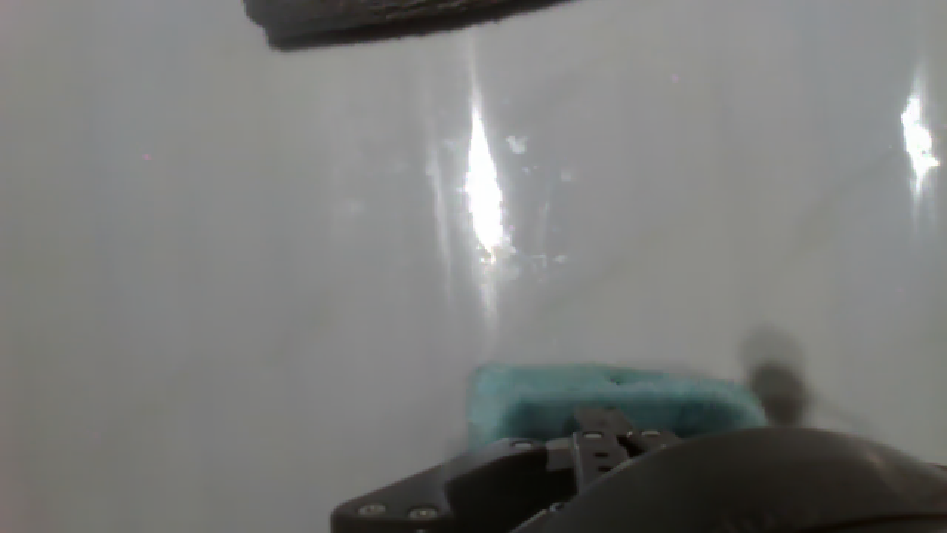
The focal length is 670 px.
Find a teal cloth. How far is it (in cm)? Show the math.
Pixel: (524, 399)
Endpoints: (468, 407), (747, 392)
Apparent span = √((747 - 468)² + (407 - 392)²) = 279 px
Physical span ≈ 13.2 cm
Depth = focal length × physical span / apparent span = 670 × 13.2 / 279 = 31.7 cm
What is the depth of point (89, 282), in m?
0.336
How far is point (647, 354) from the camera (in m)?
0.330
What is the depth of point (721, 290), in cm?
33.0
